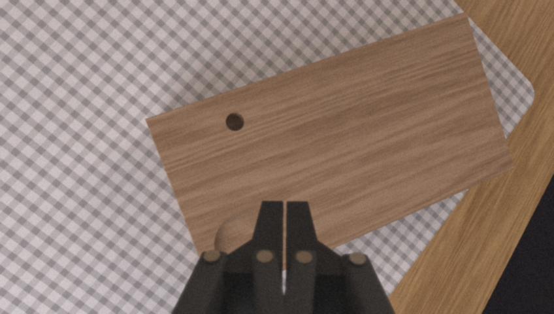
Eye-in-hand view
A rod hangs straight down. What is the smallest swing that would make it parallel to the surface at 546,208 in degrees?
0
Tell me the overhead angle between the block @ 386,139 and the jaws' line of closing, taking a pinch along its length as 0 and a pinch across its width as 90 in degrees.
21
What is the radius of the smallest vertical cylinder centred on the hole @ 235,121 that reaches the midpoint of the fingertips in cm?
4.6
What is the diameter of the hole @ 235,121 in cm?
0.9
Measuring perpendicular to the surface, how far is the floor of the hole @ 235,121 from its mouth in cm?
1.0
